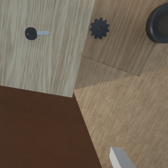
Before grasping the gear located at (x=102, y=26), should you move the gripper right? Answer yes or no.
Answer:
yes
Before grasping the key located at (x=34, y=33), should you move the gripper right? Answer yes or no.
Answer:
no
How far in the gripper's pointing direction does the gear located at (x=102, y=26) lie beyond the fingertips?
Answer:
28.9 cm
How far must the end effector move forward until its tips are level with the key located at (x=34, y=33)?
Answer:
28.1 cm
